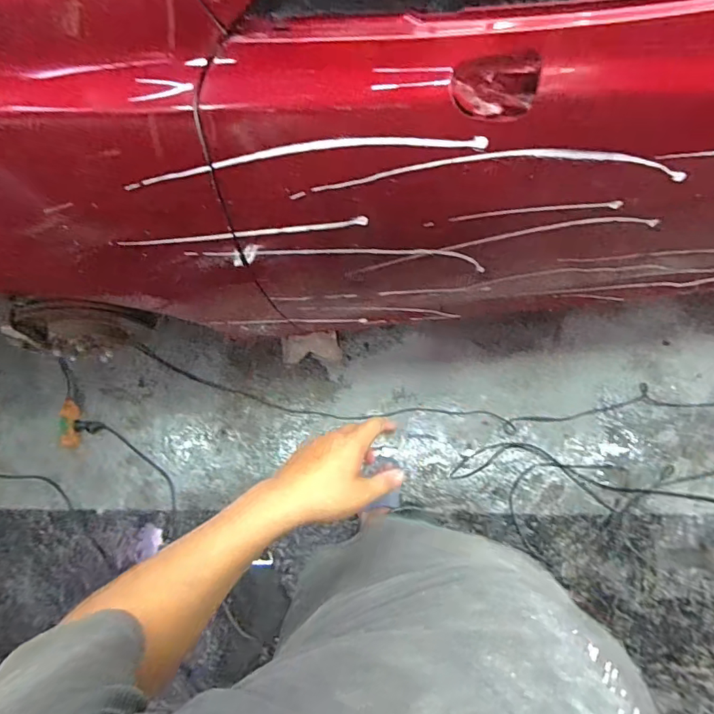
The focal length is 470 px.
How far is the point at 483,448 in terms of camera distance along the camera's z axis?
1.404 m

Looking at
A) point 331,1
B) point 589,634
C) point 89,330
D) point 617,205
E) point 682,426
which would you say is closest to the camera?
point 589,634

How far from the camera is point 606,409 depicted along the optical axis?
1.401 m

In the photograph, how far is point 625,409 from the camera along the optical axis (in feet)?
4.591

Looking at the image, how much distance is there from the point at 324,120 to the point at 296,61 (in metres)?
0.061

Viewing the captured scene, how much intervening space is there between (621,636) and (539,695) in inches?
49.87

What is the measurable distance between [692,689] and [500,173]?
4.812ft

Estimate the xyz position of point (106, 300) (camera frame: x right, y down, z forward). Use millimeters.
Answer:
(-639, -143, 1217)

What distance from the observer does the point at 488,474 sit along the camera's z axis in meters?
1.382

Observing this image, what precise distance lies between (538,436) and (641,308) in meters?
0.540

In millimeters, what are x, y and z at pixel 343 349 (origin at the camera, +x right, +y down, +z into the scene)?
(-41, -24, 1484)

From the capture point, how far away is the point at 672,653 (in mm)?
1247

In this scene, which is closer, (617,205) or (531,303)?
(617,205)

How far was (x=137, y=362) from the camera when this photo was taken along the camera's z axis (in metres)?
1.497

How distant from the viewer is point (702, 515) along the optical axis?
1.333 meters

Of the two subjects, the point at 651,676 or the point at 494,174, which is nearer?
the point at 494,174

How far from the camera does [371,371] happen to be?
1.492 metres

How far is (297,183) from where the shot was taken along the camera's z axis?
585 millimetres

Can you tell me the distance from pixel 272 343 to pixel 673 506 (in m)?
1.279

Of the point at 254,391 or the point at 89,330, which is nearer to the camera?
the point at 89,330

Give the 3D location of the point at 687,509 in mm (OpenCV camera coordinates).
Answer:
(952, 440, 1340)

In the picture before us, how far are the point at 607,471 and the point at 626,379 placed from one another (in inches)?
11.46

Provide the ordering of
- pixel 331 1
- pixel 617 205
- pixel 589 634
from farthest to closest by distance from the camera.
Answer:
pixel 617 205
pixel 331 1
pixel 589 634
